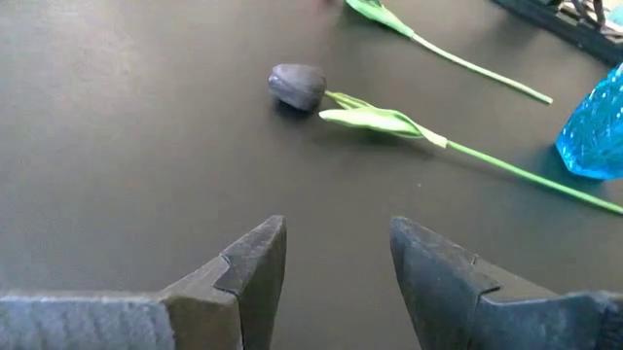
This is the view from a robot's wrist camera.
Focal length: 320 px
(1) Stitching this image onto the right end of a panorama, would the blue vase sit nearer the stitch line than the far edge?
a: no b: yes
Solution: a: no
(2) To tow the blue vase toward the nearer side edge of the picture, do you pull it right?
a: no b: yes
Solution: b: yes
